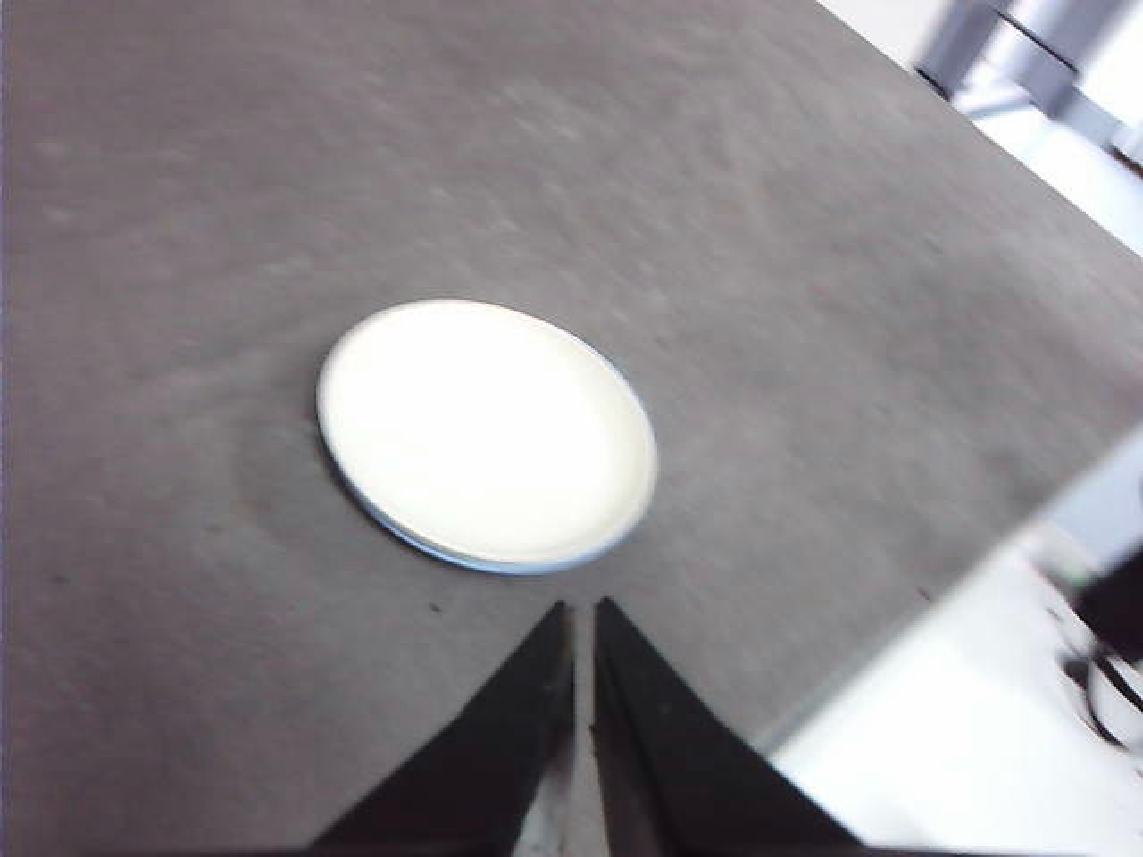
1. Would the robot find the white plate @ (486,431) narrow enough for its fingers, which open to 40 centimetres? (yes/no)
Yes
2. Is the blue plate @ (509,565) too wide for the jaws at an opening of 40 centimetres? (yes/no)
No
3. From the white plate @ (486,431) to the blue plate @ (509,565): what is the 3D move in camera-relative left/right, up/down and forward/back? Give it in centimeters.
2.1 centimetres to the right, 7.5 centimetres down, 6.5 centimetres back
